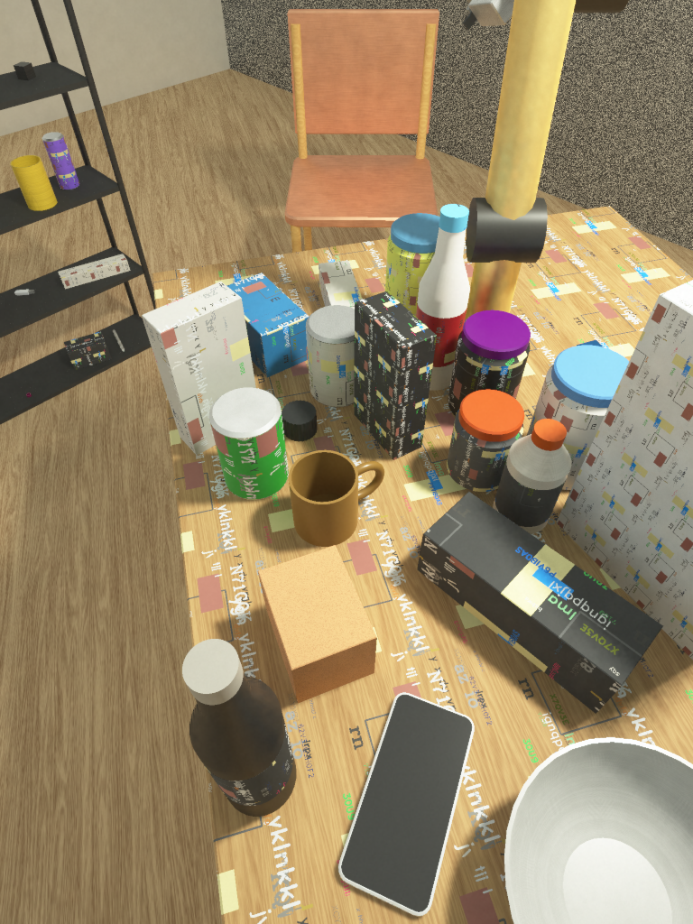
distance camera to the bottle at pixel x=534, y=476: 58.0 centimetres
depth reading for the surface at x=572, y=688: 53.1 centimetres
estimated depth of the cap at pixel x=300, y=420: 72.0 centimetres
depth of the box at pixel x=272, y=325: 77.5 centimetres
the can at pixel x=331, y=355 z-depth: 70.7 centimetres
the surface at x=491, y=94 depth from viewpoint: 269.9 centimetres
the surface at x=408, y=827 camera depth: 46.4 centimetres
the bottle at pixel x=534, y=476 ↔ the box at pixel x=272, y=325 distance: 38.9 centimetres
